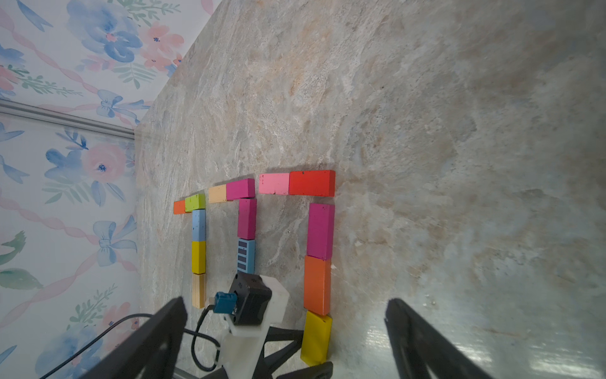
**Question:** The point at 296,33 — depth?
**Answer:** about 0.322 m

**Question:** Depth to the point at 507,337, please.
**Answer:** about 0.165 m

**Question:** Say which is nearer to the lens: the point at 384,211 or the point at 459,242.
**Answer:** the point at 459,242

